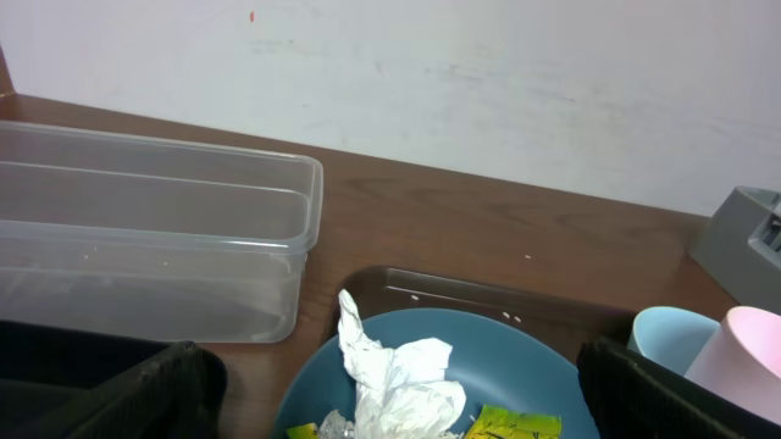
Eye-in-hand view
1. If the goal is to get the light-blue bowl at [674, 331] nearer the photo's vertical midline, should I tap its left or right side?
Right
2. Suppose the round blue plate at [514, 376] gets flicked horizontally so it leaves the picture as soon as possible. Does it go right or left?
Right
3. Suppose I mirror this picture across its vertical axis. Would the light-blue bowl at [674, 331] then appear on the left or right?
Left
